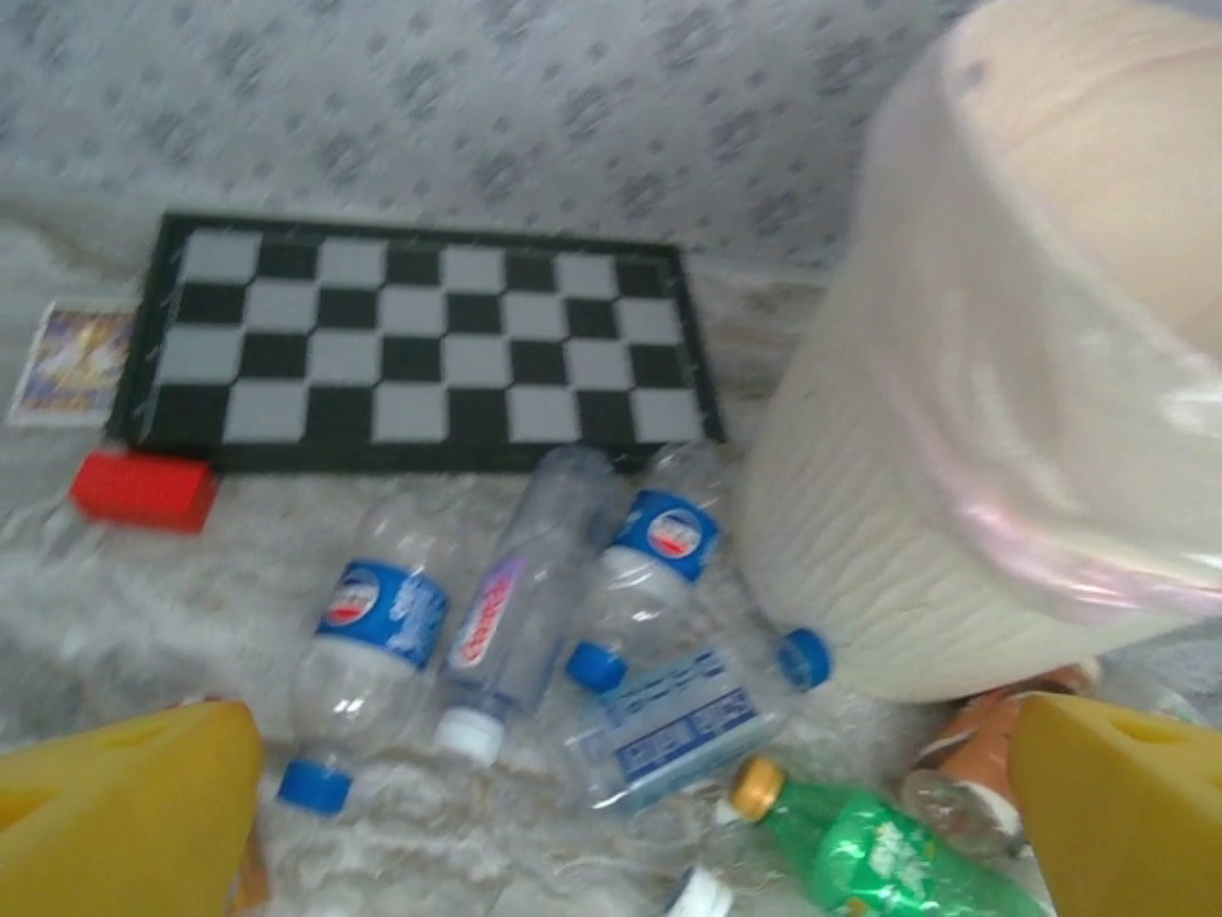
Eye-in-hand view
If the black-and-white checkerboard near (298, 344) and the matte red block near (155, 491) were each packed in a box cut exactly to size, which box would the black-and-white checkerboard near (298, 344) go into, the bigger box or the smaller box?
the bigger box
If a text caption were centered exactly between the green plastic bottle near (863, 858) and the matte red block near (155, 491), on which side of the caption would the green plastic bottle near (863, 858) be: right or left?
right
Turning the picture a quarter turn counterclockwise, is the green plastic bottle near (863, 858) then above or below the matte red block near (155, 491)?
above
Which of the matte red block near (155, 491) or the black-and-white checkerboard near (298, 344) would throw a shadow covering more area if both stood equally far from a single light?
the black-and-white checkerboard
